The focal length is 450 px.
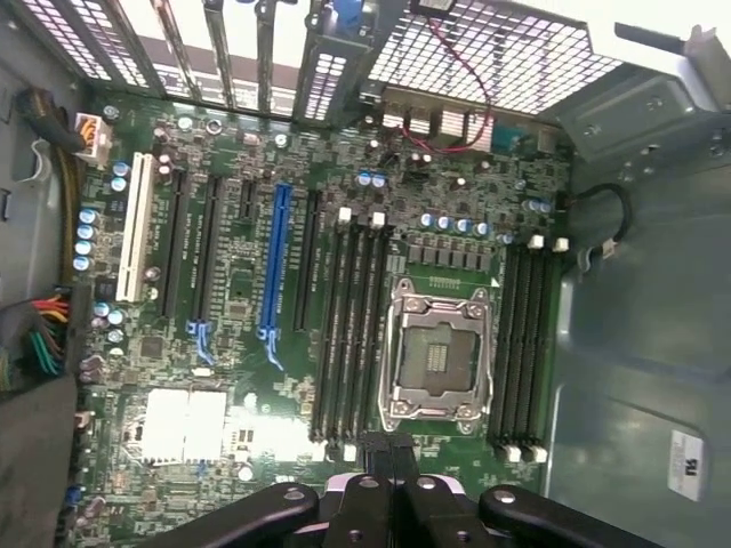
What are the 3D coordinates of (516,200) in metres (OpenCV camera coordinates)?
(0.110, -0.057, 0.323)

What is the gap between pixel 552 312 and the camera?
32.9cm

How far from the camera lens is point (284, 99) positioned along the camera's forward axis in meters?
0.257

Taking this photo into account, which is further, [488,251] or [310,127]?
[488,251]

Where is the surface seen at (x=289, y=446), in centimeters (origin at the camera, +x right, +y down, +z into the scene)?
(-4.8, 10.8, 28.7)

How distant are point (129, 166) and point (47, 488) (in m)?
0.177

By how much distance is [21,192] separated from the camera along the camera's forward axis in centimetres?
21.5

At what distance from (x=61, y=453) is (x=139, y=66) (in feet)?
0.671

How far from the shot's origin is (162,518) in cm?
27.1

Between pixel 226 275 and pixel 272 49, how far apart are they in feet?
0.442

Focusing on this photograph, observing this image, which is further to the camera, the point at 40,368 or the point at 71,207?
the point at 71,207

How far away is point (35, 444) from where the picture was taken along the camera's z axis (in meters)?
0.201

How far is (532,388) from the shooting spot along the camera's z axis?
12.73 inches

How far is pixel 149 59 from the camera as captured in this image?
0.226 metres

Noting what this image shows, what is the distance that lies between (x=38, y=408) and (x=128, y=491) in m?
0.095

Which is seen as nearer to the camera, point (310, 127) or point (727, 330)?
point (727, 330)

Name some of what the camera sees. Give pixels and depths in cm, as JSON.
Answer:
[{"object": "green motherboard", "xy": [229, 285], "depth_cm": 28.0}]

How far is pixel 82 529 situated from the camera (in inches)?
10.26
